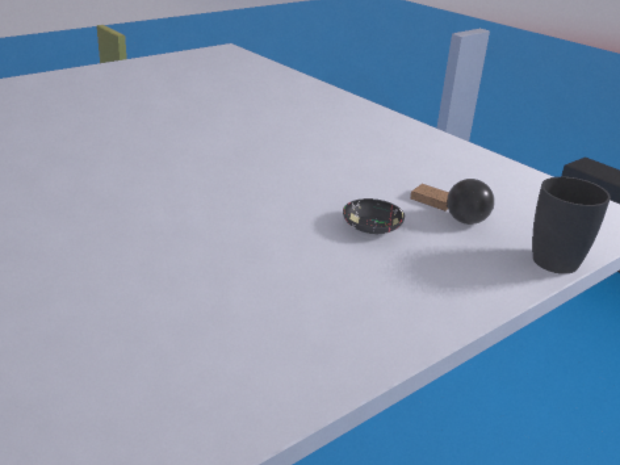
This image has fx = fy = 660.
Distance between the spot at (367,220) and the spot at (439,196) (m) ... 0.134 metres
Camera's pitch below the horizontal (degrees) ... 31°
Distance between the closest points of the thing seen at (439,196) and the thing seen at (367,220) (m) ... 0.071 metres
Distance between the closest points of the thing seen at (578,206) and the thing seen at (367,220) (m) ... 0.168 metres
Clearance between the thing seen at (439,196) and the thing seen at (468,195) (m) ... 0.009 metres
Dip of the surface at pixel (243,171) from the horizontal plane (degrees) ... 0°
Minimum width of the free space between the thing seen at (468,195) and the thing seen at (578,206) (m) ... 0.068 metres
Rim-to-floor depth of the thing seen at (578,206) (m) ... 0.101 metres
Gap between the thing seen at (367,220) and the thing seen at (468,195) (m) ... 0.068 metres
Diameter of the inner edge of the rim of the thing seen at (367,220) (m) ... 0.081 metres
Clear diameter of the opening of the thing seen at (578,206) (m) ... 0.076 metres
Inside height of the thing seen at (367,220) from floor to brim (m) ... 0.018 metres
